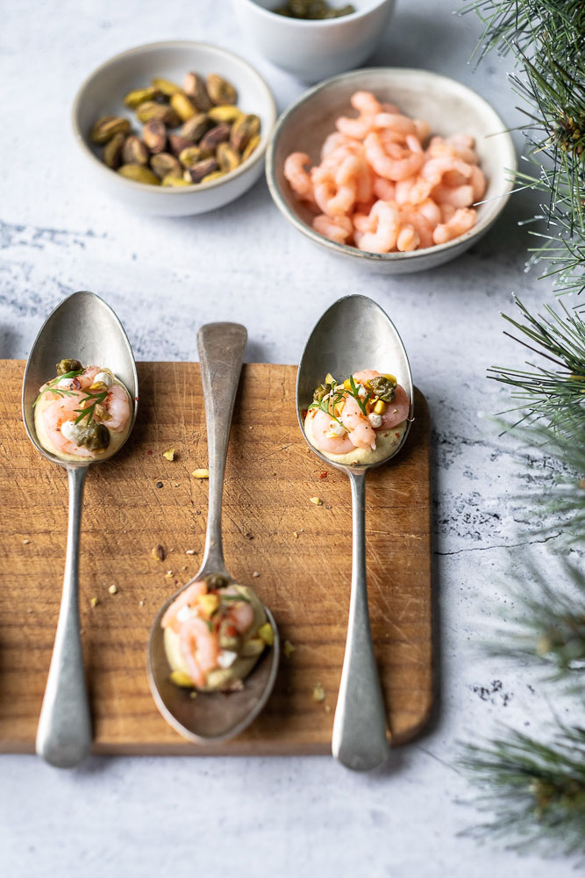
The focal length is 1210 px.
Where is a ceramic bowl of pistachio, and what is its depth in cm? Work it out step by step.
Position in the image: (174, 126)
Opposite edges: (74, 128), (274, 123)
Size in the image = √((274 - 74)² + (128 - 123)²) = 200 px
Actual size ≈ 8.9 cm
Depth = focal length · actual size / size in the image = 1210 · 8.9 / 200 = 53.8 cm
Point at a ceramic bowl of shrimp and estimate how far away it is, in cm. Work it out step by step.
Position in the image: (390, 168)
Opposite edges: (266, 161), (513, 175)
Size in the image = √((513 - 266)² + (175 - 161)²) = 247 px
Actual size ≈ 10.4 cm
Depth = focal length · actual size / size in the image = 1210 · 10.4 / 247 = 50.9 cm
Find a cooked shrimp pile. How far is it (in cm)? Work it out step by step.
Position in the image: (388, 181)
Opposite edges: (284, 169), (484, 191)
Size in the image = √((484 - 284)² + (191 - 169)²) = 201 px
Actual size ≈ 8.4 cm
Depth = focal length · actual size / size in the image = 1210 · 8.4 / 201 = 50.6 cm
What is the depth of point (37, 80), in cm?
57.3
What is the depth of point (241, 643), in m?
0.413
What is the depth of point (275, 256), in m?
0.525
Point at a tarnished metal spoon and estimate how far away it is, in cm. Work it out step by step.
Position in the image: (346, 356)
Opposite edges: (349, 296), (360, 770)
Size in the image = √((360 - 349)² + (770 - 296)²) = 474 px
Actual size ≈ 17.7 cm
Depth = focal length · actual size / size in the image = 1210 · 17.7 / 474 = 45.2 cm
